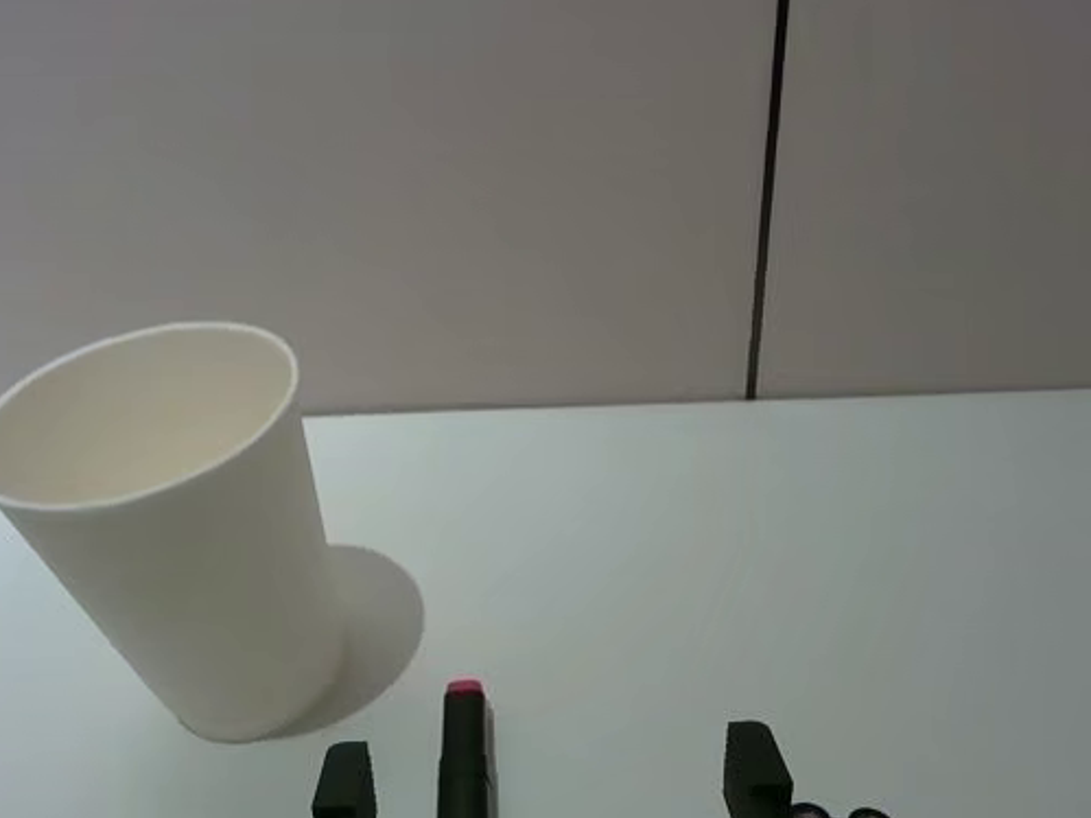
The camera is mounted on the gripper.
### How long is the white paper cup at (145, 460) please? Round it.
13cm.

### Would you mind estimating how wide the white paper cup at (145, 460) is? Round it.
8cm.

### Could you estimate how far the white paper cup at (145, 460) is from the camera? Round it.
28cm.

